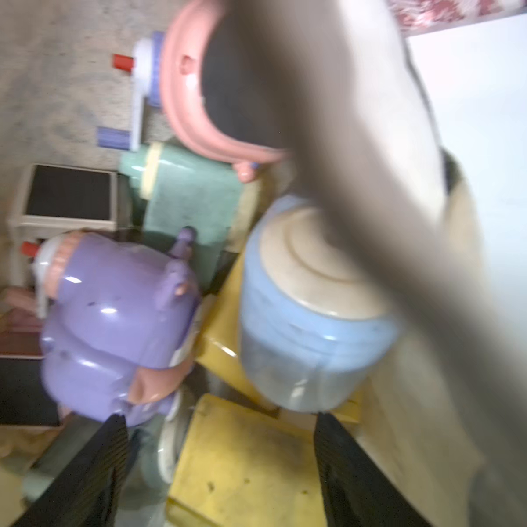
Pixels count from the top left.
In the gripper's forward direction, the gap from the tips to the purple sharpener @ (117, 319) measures 4 cm.
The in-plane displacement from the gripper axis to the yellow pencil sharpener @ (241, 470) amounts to 1 cm to the right and 7 cm down.
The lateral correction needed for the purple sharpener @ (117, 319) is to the left.
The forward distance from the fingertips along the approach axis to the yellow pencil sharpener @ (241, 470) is 3 cm.
